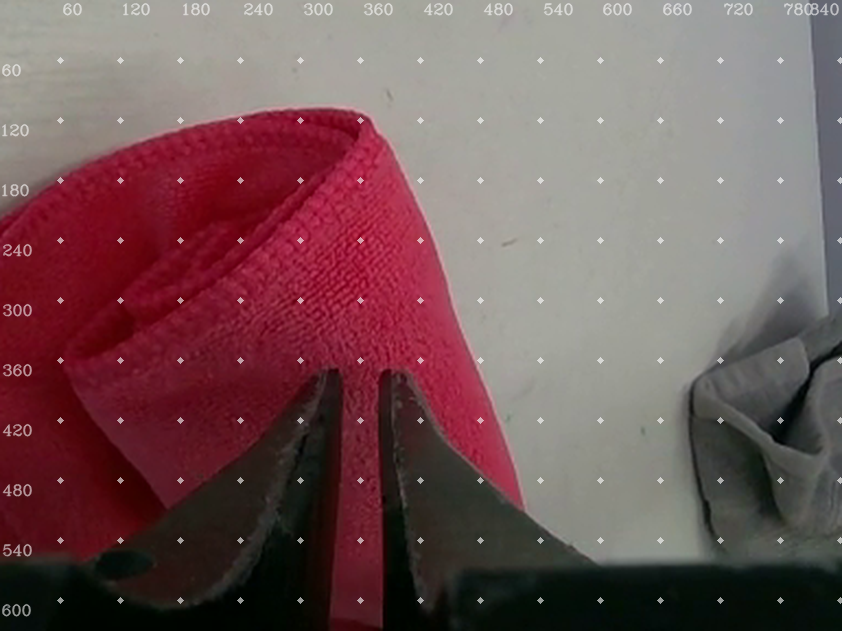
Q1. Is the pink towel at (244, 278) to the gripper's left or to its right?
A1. Left.

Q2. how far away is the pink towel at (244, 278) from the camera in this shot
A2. 14.4 cm.

